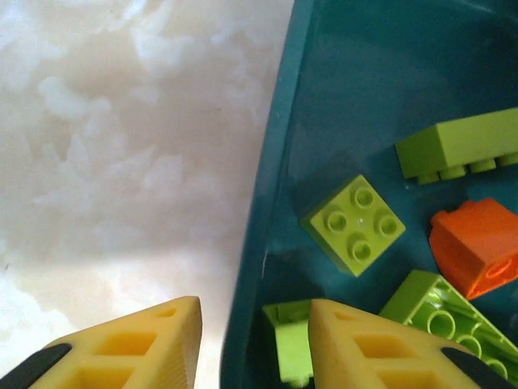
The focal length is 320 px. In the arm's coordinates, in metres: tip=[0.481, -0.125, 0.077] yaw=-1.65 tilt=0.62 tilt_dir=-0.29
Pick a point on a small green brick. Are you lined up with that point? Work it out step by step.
Small green brick: pixel (289, 344)
Where the gripper would land if lowered vertically: (238, 288)
Error right in the picture ≈ 0.015 m
Error up in the picture ≈ -0.016 m
Picture right, in the arm's axes = (cos(yaw), sin(yaw)) = (cos(-1.65), sin(-1.65)) = (-0.079, -0.997)
Picture up, in the arm's axes = (-sin(yaw), cos(yaw)) = (0.997, -0.079)
Move = error right · picture right + error up · picture up = 0.015 · (-0.079, -0.997) + (-0.016) · (0.997, -0.079) = (-0.017, -0.014) m
Target = tip + move = (0.481, -0.125) + (-0.017, -0.014) = (0.464, -0.139) m
Length of the move = √((-0.017)² + (-0.014)²) = 0.022 m
Lined up (within 0.02 m)? 0.022 ≥ 0.02, so no
